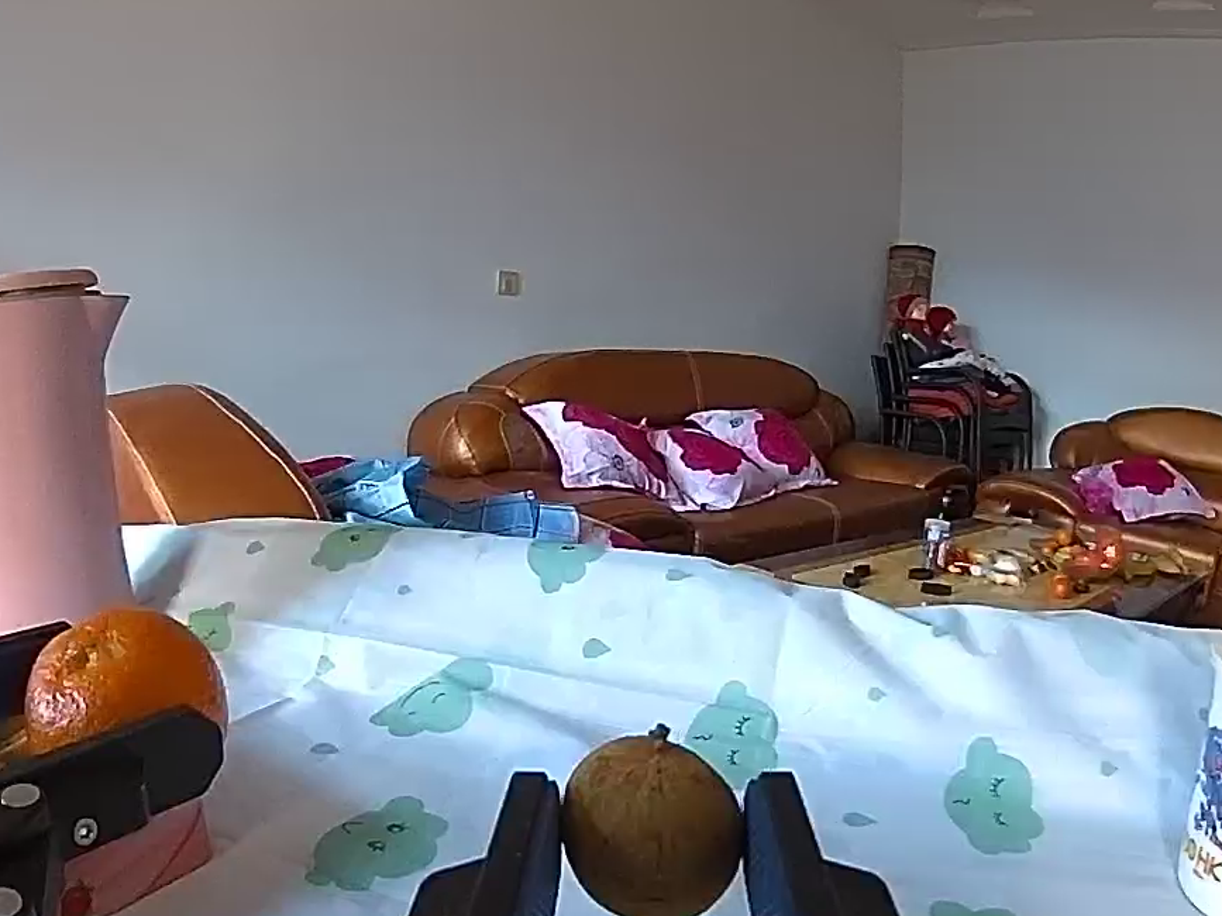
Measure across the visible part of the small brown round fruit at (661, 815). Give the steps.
Actual size ≈ 2.6 cm
Edge pixels: (592, 899), (707, 761)
Size in the image = √((707 - 592)² + (899 - 761)²) = 180 px
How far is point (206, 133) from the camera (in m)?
2.126
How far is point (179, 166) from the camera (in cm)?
210.6
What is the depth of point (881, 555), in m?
2.043
